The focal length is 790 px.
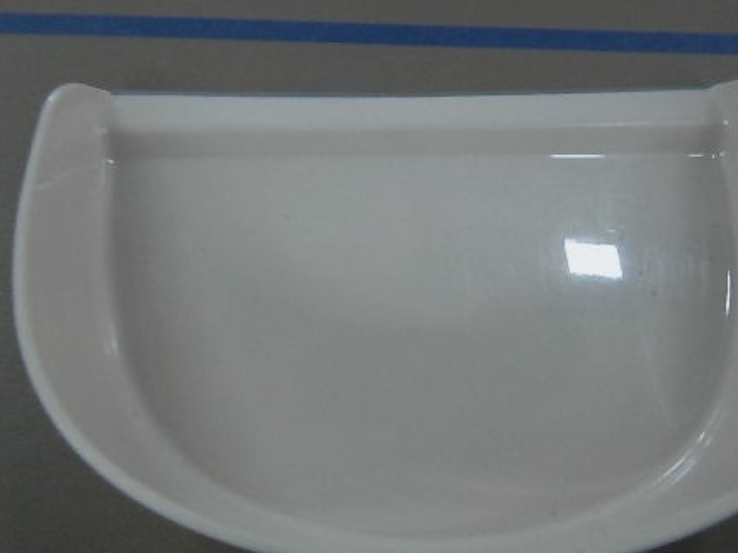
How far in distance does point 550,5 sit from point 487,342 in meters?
0.170

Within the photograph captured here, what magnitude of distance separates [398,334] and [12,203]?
0.508 ft

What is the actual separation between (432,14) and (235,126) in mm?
110

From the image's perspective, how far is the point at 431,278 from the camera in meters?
0.264

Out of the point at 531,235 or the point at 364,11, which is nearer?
the point at 531,235

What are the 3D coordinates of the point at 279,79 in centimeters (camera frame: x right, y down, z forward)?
(-3.6, -8.1, 32.2)

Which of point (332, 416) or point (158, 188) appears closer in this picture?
point (332, 416)

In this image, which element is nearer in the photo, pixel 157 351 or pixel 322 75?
pixel 157 351

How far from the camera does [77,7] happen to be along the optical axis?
13.70 inches

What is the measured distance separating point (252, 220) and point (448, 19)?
135 millimetres

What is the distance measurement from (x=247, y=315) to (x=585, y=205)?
0.123 m

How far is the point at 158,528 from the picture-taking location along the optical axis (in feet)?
0.815

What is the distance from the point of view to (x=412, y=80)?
12.59 inches

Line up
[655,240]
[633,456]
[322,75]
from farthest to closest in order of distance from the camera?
1. [322,75]
2. [655,240]
3. [633,456]

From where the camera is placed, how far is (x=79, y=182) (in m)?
0.275

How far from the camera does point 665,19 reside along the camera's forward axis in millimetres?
335

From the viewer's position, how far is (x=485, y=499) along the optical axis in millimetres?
237

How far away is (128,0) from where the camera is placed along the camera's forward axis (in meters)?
0.349

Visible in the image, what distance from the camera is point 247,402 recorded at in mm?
251

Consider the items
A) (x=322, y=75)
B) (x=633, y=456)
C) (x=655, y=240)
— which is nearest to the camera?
(x=633, y=456)

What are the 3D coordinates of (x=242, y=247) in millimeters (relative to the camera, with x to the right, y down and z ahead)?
(-43, -10, 269)

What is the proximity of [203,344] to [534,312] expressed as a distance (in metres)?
0.108

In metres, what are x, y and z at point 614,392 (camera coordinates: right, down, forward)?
(0.078, 0.037, 0.249)
